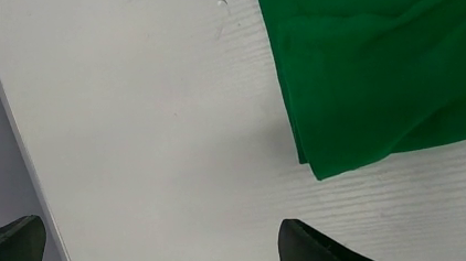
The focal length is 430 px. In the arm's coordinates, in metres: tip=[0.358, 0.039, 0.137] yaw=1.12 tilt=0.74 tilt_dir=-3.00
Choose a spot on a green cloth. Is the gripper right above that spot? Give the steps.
Green cloth: at (398, 6)
Going straight down, the gripper lands at: (261, 151)
Offset right in the image ≈ 0.062 m
Offset up in the image ≈ 0.078 m
Image right, in the arm's axes = (cos(yaw), sin(yaw)) = (cos(1.12), sin(1.12)) = (0.436, 0.900)
Image up, in the arm's axes = (-sin(yaw), cos(yaw)) = (-0.900, 0.436)
Move = offset right * image right + offset up * image up = 0.062 * (0.436, 0.900) + 0.078 * (-0.900, 0.436) = (-0.043, 0.090) m
Goal = tip + move = (0.358, 0.039) + (-0.043, 0.090) = (0.315, 0.129) m
Length of the move = sqrt((-0.043)^2 + 0.090^2) = 0.100 m
Lined up (within 0.02 m)? 0.100 >= 0.02, so no
